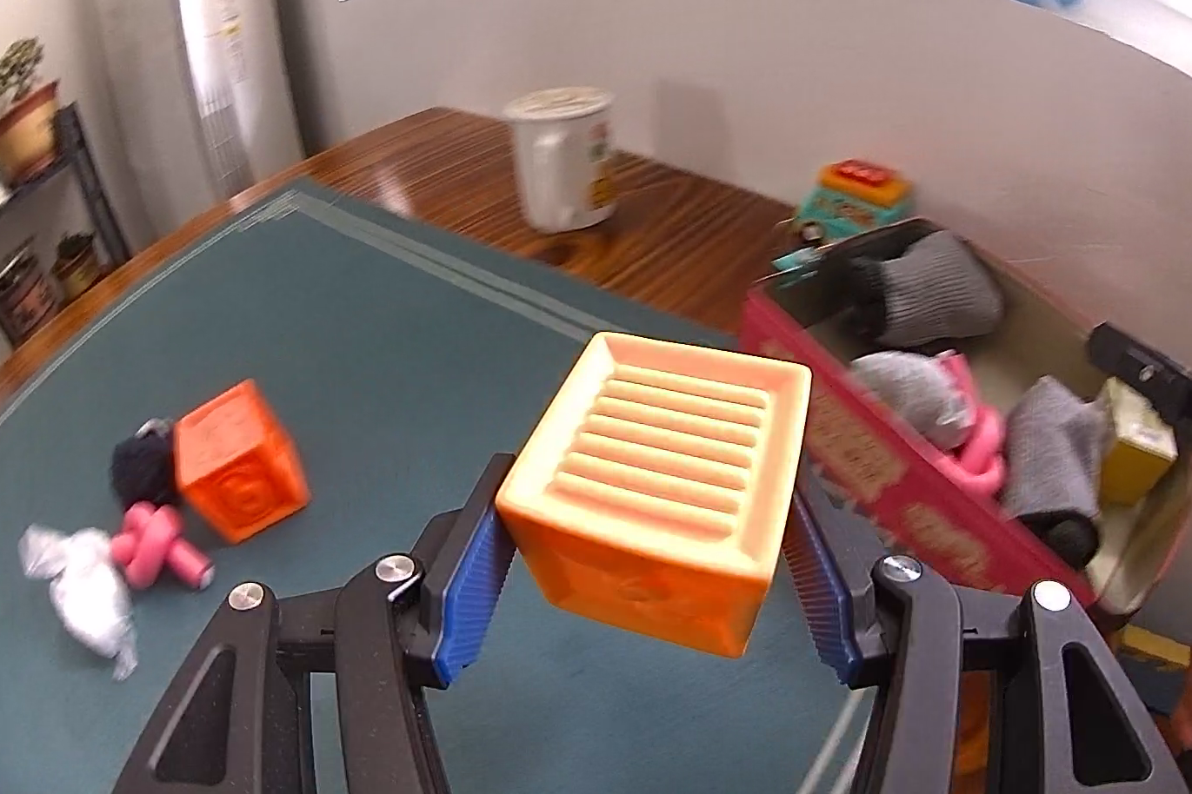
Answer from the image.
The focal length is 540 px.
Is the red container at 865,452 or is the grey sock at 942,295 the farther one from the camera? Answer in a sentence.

Between the red container at 865,452 and the grey sock at 942,295, the object deeper in the scene is the grey sock.

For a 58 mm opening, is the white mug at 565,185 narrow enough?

No.

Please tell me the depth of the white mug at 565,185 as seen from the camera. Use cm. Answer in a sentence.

Relative to the camera, the white mug at 565,185 sits at a depth of 39.4 cm.

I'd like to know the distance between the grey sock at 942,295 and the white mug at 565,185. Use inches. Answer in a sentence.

From the grey sock at 942,295 to the white mug at 565,185 it is 10.9 in.

